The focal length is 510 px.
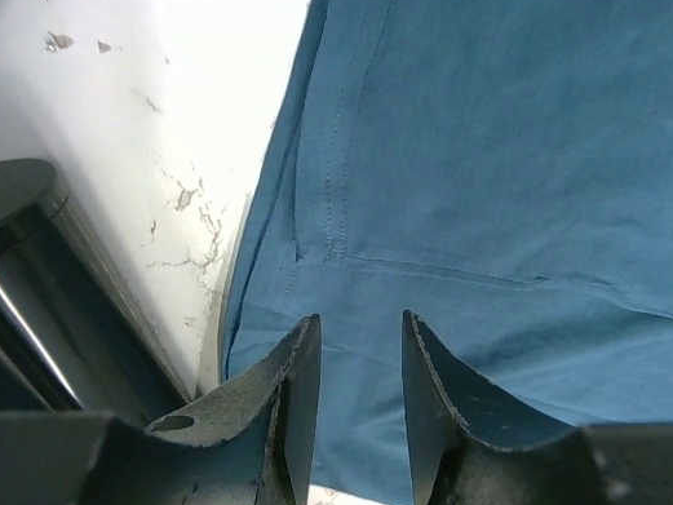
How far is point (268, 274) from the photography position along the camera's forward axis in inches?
8.88

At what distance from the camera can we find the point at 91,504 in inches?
1.30

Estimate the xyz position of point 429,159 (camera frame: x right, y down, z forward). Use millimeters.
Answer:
(35, -35, 191)

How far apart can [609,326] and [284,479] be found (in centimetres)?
20.2

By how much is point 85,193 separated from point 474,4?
0.538 ft

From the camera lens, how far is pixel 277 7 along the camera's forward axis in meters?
0.165

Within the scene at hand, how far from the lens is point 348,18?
6.35 inches

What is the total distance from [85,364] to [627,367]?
251mm

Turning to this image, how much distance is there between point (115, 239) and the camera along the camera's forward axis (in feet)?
0.736

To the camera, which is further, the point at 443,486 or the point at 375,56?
the point at 375,56

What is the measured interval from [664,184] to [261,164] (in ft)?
0.516

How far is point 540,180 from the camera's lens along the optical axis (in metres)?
0.193

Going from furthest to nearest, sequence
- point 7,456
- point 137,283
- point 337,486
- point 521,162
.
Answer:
point 337,486
point 137,283
point 521,162
point 7,456

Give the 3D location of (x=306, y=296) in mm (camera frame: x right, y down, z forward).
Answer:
(-13, 20, 234)

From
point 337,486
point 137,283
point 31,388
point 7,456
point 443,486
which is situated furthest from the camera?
point 337,486

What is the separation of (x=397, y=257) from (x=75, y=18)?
0.475ft

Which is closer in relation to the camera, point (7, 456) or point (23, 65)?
point (7, 456)

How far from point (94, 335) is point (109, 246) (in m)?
0.045

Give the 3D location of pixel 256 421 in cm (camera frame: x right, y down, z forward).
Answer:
(-1.2, 2.5, 7.4)

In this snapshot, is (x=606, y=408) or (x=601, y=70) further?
(x=606, y=408)

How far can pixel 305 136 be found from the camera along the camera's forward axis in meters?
0.186

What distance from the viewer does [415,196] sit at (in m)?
0.200

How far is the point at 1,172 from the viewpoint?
0.192 metres
